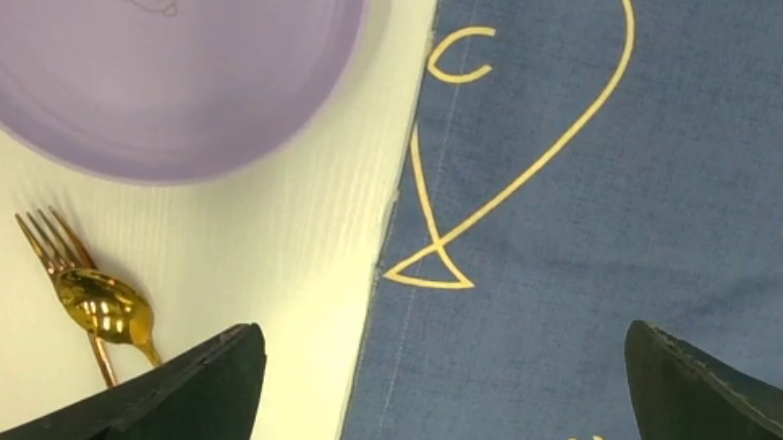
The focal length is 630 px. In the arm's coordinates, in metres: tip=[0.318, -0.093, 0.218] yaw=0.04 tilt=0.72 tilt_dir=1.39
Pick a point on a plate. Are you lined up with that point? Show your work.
Plate: pixel (151, 21)
Spot straight below the gripper: (378, 228)
Error right in the image ≈ -0.108 m
Error up in the image ≈ 0.105 m
Image right, in the arm's axes = (cos(yaw), sin(yaw)) = (cos(0.04), sin(0.04)) = (0.999, 0.040)
Image up, in the arm's axes = (-sin(yaw), cos(yaw)) = (-0.040, 0.999)
Move = error right × image right + error up × image up = -0.108 × (0.999, 0.040) + 0.105 × (-0.040, 0.999) = (-0.112, 0.101) m
New position = tip + move = (0.318, -0.093) + (-0.112, 0.101) = (0.206, 0.008) m
Length of the move = √((-0.112)² + 0.101²) = 0.151 m
Lined up (within 0.02 m)? 0.151 ≥ 0.02, so no
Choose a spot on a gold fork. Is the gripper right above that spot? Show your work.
Gold fork: pixel (62, 251)
Spot straight below the gripper: (378, 228)
Error right in the image ≈ -0.162 m
Error up in the image ≈ -0.007 m
Image right, in the arm's axes = (cos(yaw), sin(yaw)) = (cos(0.04), sin(0.04)) = (0.999, 0.040)
Image up, in the arm's axes = (-sin(yaw), cos(yaw)) = (-0.040, 0.999)
Move = error right × image right + error up × image up = -0.162 × (0.999, 0.040) + (-0.007) × (-0.040, 0.999) = (-0.162, -0.013) m
New position = tip + move = (0.318, -0.093) + (-0.162, -0.013) = (0.156, -0.106) m
Length of the move = √((-0.162)² + (-0.013)²) = 0.163 m
Lined up (within 0.02 m)? 0.163 ≥ 0.02, so no
